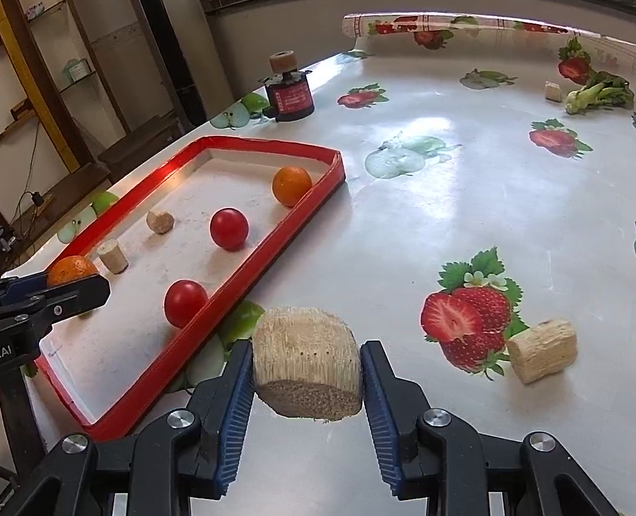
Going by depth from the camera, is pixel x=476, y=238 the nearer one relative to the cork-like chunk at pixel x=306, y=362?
no
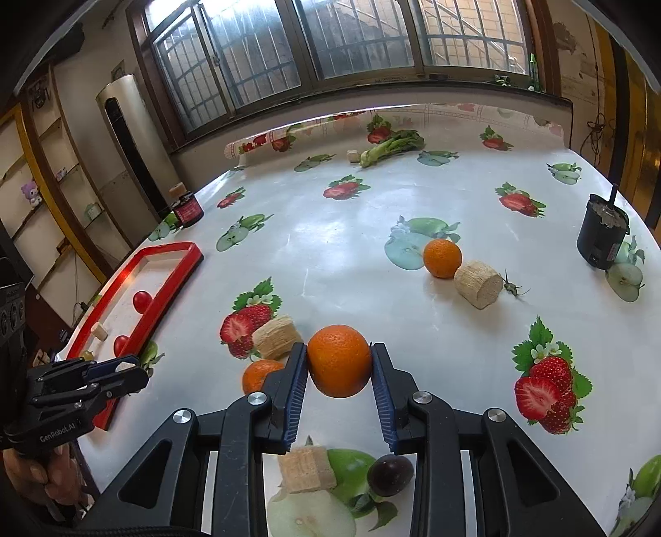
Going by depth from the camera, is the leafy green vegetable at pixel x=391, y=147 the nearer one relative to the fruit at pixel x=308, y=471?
no
